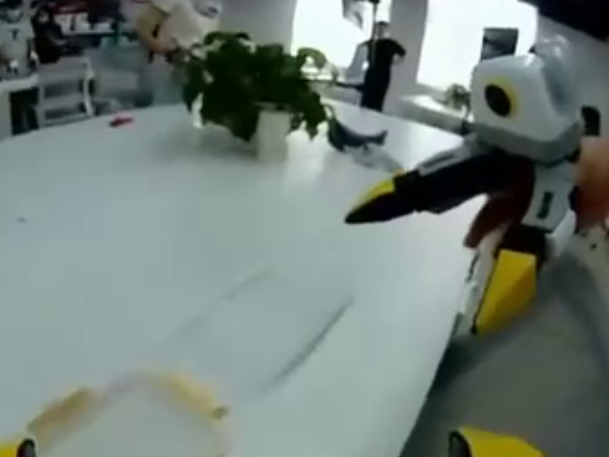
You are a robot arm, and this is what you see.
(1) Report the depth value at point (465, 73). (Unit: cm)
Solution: 484.3
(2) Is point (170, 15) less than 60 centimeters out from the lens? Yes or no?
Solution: No.
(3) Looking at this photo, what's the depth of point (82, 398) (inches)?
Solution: 9.0
